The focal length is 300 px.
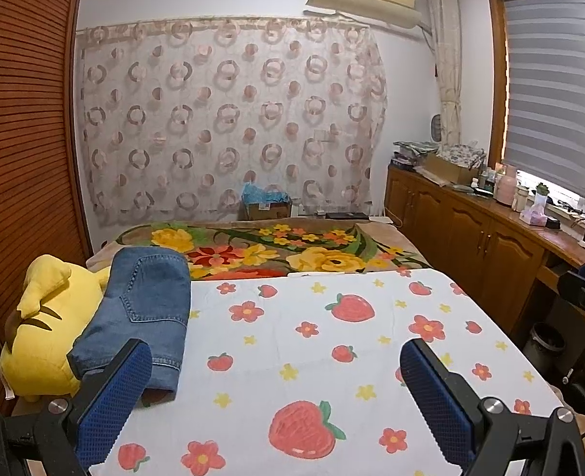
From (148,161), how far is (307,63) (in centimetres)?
130.5

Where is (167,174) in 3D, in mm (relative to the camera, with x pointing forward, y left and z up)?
(1936, 863, 457)

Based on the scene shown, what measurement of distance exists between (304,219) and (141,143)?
125.6cm

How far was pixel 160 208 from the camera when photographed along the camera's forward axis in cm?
201.0

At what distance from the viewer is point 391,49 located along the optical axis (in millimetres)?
1919

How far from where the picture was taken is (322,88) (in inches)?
76.42

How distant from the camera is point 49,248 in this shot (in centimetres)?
76.9

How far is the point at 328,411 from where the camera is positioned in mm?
292

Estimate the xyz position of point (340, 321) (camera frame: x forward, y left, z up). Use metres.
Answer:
(0.446, -0.075, -0.128)

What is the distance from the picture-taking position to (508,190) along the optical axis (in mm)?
1407

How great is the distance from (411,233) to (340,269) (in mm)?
1169

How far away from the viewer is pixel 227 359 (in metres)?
0.357

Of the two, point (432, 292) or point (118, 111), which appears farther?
point (118, 111)

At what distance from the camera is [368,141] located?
85.05 inches

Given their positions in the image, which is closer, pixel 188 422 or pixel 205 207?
pixel 188 422

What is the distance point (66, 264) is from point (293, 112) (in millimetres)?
1784

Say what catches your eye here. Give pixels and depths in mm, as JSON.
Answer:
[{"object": "floral blanket", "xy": [283, 250], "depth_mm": 1232}, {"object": "yellow plush toy", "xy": [41, 328], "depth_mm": 412}, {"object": "strawberry-print sheet", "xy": [331, 400], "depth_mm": 307}]

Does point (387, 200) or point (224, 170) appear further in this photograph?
point (387, 200)
